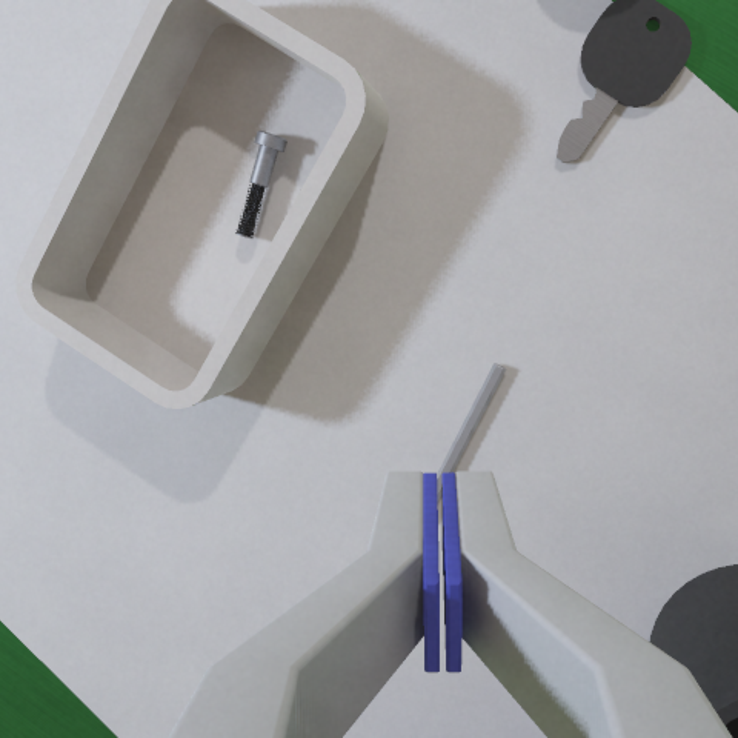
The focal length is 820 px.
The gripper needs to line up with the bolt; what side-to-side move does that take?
5.3 centimetres left
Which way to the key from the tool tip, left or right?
Right
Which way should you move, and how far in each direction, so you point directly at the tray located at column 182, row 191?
8.0 centimetres left, 3.3 centimetres up
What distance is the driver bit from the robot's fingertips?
10.1 centimetres
